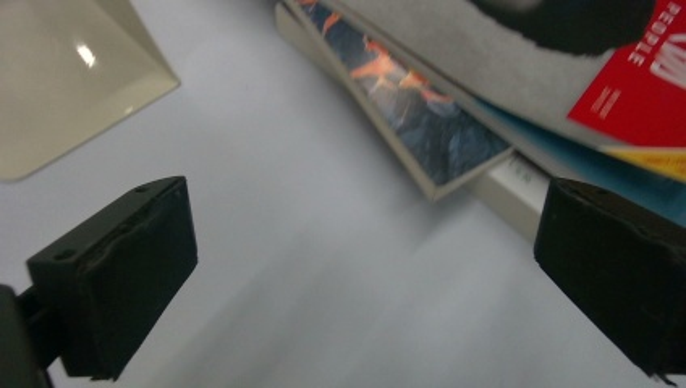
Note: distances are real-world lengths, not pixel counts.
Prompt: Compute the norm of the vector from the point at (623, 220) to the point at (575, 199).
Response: 11mm.

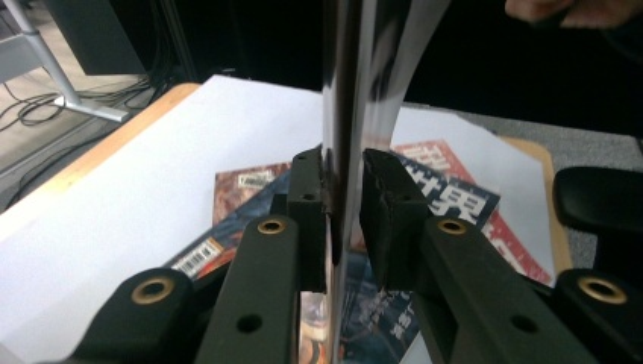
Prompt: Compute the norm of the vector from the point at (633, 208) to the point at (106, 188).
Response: 559mm.

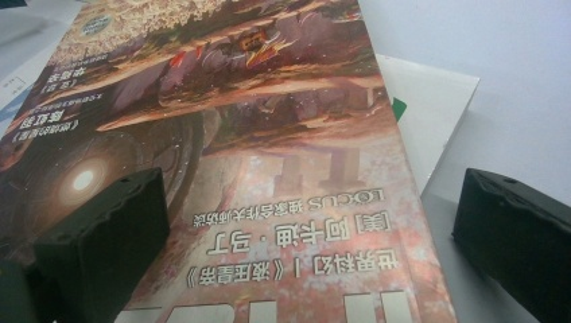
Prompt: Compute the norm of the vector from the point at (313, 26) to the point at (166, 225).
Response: 102mm.

